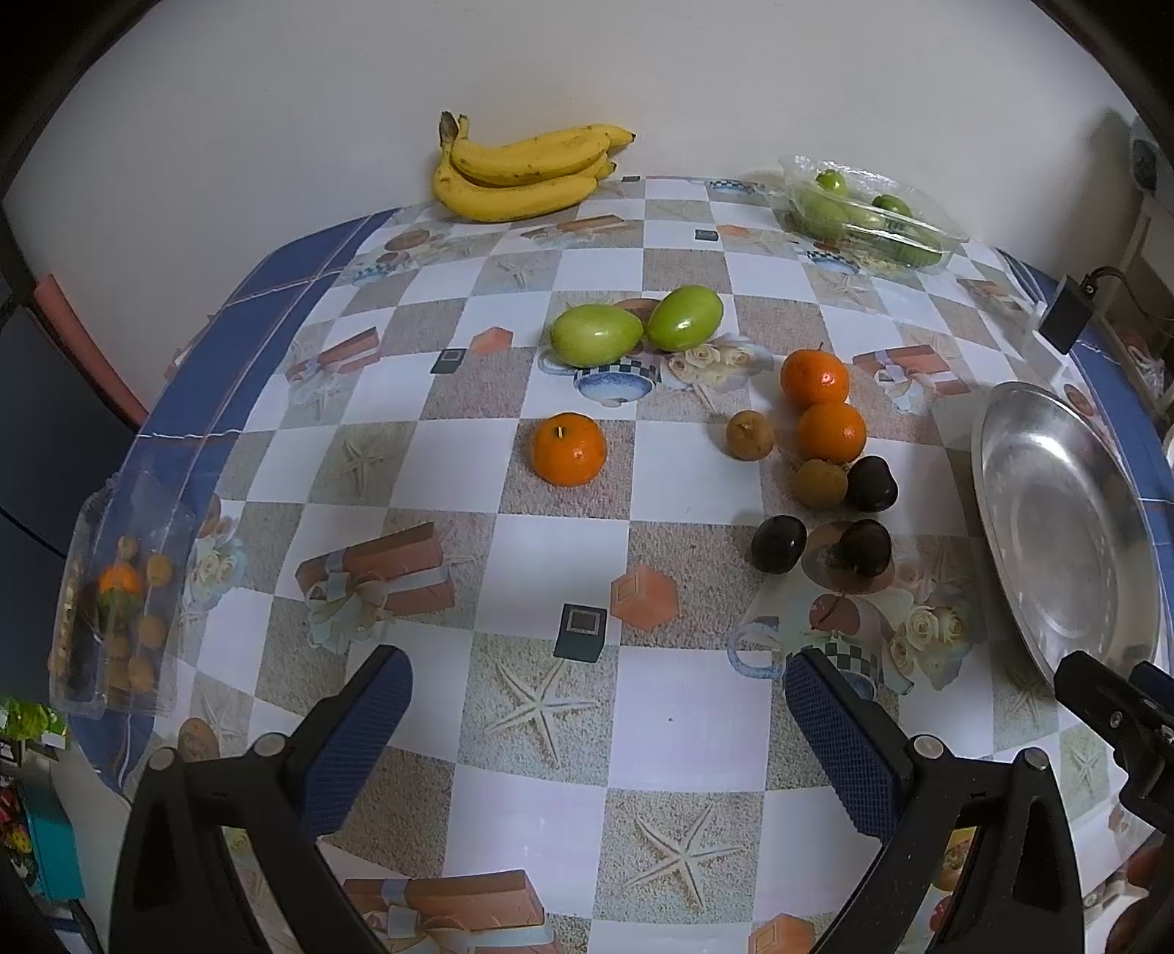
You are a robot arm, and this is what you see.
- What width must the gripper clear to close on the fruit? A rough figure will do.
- 0.04 m, roughly.
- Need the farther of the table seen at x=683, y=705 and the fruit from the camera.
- The fruit is further.
